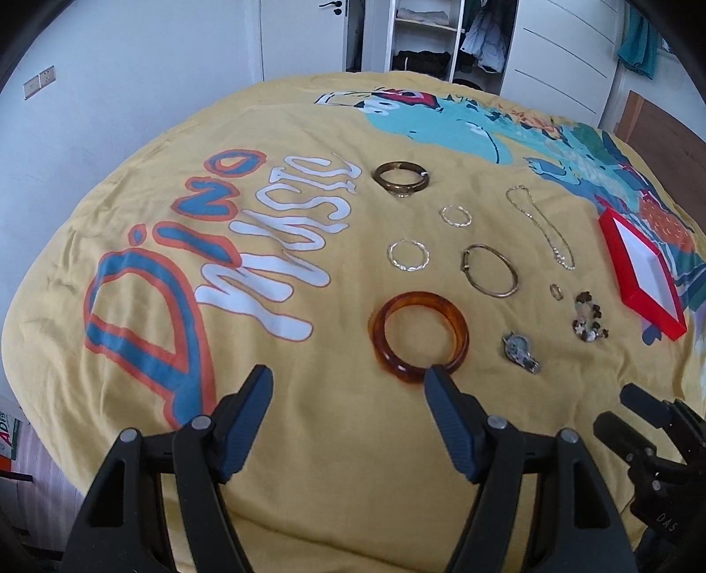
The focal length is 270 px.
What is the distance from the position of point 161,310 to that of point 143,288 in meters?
0.04

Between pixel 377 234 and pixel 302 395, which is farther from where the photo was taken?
pixel 377 234

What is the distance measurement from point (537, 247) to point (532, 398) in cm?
20.2

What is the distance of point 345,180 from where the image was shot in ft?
1.04

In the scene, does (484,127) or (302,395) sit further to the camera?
(484,127)

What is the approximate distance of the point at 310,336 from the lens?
7.47 inches

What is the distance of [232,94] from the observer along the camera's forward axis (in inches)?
27.88

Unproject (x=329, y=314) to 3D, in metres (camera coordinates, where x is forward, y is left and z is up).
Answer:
(0.202, 0.015, -0.013)

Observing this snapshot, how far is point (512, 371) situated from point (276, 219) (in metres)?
0.26

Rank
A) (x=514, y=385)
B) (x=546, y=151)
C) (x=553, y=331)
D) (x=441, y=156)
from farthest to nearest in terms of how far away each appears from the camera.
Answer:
(x=546, y=151) → (x=441, y=156) → (x=553, y=331) → (x=514, y=385)

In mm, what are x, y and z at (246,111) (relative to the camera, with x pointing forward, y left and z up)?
(511, 250, 452)

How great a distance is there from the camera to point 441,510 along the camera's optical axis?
0.406 ft

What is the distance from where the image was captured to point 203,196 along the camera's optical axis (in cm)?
29.2

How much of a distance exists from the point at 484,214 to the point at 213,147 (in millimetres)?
455

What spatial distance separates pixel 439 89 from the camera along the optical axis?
2.413 ft

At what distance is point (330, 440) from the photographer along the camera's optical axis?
151 millimetres

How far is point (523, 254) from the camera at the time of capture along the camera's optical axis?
0.888 ft

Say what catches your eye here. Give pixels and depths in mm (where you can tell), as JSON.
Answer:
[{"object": "open wardrobe", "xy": [423, 35]}, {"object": "small ring", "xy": [556, 290]}, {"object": "yellow dinosaur bedspread", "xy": [335, 440], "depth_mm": 151}, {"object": "amber bangle", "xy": [418, 335]}, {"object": "chain necklace", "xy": [541, 225]}, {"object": "white door", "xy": [305, 39]}]
